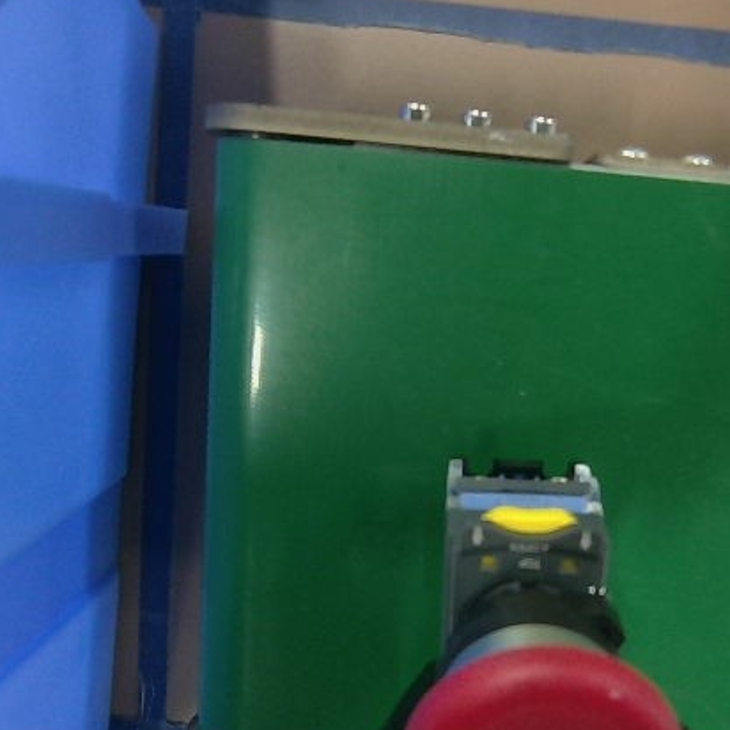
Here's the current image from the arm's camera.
For lining up with the blue bin at [18, 89], which lateral direction is correct for the gripper?
a: left
b: right
a
down or up in the image to bring the gripper closer to the blue bin at [18, 89]?
a: down
b: up
b
